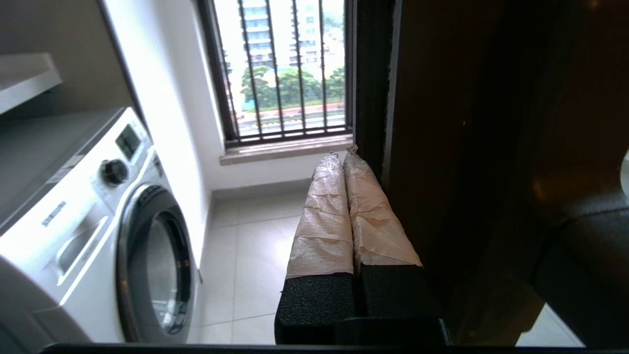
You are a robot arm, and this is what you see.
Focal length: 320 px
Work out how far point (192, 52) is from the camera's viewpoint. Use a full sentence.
In this image, the depth of point (192, 52) is roughly 61.0 inches.
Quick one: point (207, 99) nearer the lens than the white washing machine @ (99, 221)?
nope
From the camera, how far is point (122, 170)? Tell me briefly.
From the lens, point (122, 170) is about 29.6 inches away.
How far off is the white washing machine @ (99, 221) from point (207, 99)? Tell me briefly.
Straight-line distance, point (207, 99) to the white washing machine @ (99, 221): 45.1 inches.
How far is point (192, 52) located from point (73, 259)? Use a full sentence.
Point (73, 259) lies at a distance from point (192, 52) of about 49.9 inches.
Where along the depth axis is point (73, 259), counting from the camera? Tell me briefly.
The camera depth at point (73, 259) is 22.4 inches.
